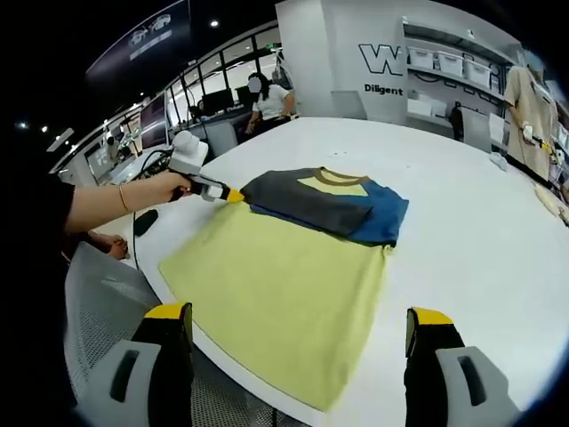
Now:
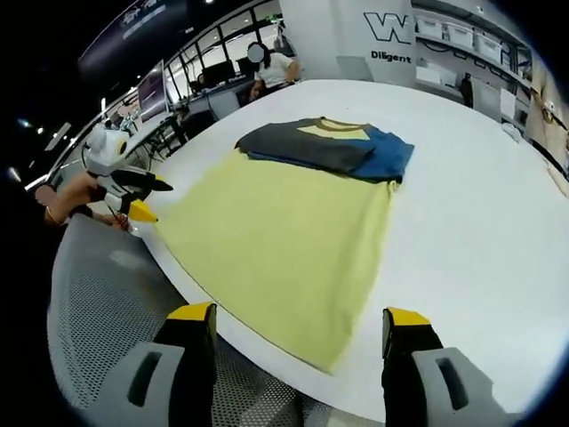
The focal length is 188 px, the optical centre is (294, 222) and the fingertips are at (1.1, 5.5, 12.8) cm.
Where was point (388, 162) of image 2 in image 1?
[384, 223]
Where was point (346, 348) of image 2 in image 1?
[341, 393]
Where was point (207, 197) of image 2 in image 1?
[209, 248]
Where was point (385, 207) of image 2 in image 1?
[379, 273]
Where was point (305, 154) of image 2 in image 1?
[305, 212]
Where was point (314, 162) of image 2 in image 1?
[314, 222]
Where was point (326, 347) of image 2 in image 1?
[323, 391]
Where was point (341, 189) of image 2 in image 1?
[339, 254]
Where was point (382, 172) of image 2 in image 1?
[378, 235]
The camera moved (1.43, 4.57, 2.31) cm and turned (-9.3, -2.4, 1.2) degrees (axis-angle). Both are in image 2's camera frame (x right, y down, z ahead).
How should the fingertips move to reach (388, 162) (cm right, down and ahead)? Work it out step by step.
Same point in image 1: (384, 223)
Lens distortion: too large to triangulate
Depth ~ 26.0 cm
Right of the camera ~ 14.7 cm
Down from the camera ~ -9.6 cm
From the fingertips = (right, down, depth) - fingertips = (14.7, -9.6, 26.0) - (1.1, 5.5, 12.8) = (13.6, -15.1, 13.2) cm
Between the fingers? no
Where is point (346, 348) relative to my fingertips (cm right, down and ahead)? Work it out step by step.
Same point in image 1: (341, 393)
Lens distortion: too large to triangulate
Depth ~ 13.1 cm
Right of the camera ~ 4.4 cm
Down from the camera ~ 10.8 cm
From the fingertips = (right, down, depth) - fingertips = (4.4, 10.8, 13.1) - (1.1, 5.5, 12.8) = (3.3, 5.3, 0.3) cm
Between the fingers? no
